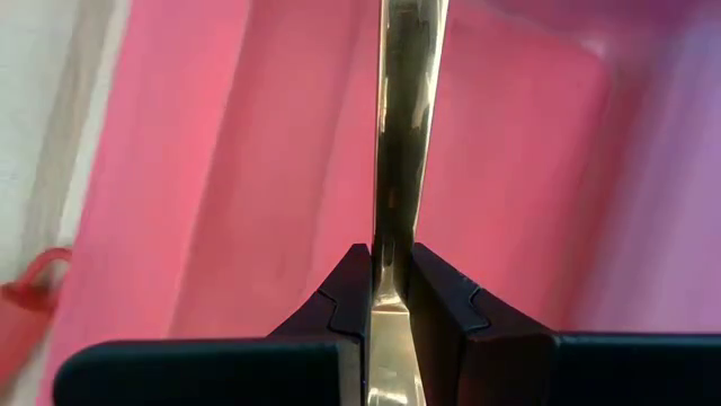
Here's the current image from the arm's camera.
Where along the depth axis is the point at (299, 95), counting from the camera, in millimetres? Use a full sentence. From where the picture was taken, the point at (299, 95) is about 151mm away.
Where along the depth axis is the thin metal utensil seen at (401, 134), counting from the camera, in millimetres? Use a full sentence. From where the picture was taken, the thin metal utensil seen at (401, 134) is about 82mm away.
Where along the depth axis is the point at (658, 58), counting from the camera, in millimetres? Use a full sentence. From where the picture was taken, the point at (658, 58) is about 149mm away.
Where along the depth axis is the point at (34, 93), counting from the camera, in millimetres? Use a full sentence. From where the picture was taken, the point at (34, 93) is about 138mm away.
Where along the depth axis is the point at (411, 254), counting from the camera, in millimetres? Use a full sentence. From where the picture was taken, the point at (411, 254) is about 97mm away.
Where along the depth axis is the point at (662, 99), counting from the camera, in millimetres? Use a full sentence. From where the picture was taken, the point at (662, 99) is about 148mm away.
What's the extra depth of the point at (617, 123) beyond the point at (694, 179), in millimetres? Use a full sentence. Behind the point at (694, 179), at a greater camera distance, sits the point at (617, 123), by 31mm.
